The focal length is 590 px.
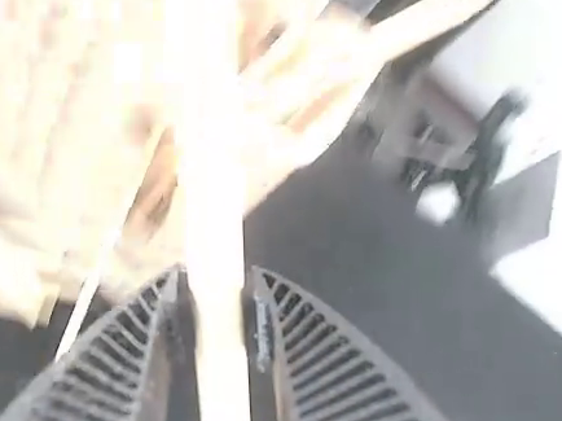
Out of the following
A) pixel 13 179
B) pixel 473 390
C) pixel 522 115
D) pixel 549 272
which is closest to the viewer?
pixel 13 179

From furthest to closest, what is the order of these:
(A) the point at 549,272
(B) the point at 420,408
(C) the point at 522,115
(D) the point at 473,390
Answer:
(C) the point at 522,115, (A) the point at 549,272, (D) the point at 473,390, (B) the point at 420,408

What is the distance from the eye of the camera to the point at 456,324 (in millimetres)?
444

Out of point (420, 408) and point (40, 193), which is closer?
point (420, 408)

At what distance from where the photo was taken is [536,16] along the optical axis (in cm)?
108.4

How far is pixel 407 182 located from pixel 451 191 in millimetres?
73

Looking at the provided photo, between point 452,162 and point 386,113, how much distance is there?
150 mm

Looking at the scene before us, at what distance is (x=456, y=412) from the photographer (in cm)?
40.8

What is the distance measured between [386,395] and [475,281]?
1.335ft

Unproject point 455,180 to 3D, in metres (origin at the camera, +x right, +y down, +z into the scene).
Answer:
(0.301, -0.052, 1.028)

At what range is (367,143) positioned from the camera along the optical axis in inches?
39.86

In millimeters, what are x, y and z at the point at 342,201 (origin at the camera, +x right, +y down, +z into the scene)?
(46, -7, 440)

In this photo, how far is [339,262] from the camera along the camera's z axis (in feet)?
1.353

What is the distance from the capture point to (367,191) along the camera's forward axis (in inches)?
18.02

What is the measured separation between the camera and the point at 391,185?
47.5 centimetres

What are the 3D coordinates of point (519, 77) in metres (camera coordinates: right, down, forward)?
(0.457, -0.256, 1.141)

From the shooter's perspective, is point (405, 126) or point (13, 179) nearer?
point (13, 179)

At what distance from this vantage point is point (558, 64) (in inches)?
43.14

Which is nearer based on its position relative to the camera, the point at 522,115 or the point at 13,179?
the point at 13,179

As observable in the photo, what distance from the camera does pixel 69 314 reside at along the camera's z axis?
0.991 ft

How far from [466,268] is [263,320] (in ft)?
1.287

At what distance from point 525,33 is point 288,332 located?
1.147 m
